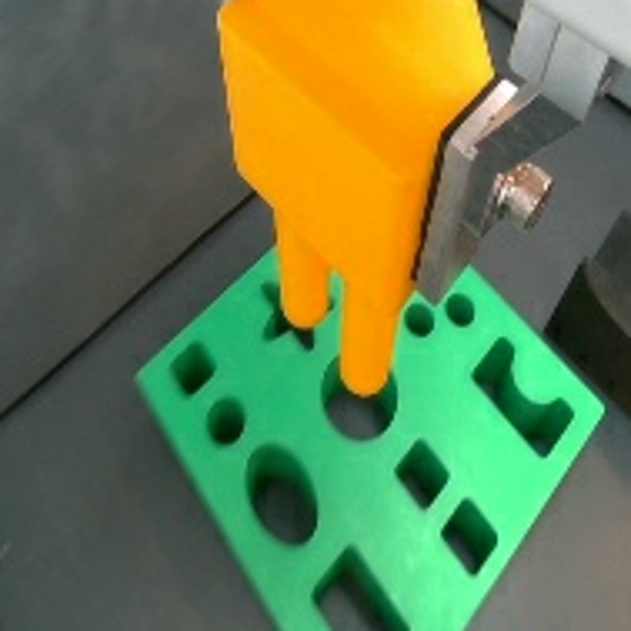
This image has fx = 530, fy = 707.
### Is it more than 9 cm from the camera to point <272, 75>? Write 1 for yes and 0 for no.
1

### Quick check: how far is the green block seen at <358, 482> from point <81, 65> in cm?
Best guess: 47.8 cm.

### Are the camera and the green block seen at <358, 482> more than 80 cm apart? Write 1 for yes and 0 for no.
0

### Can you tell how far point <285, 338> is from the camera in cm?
It's about 38.2 cm away.

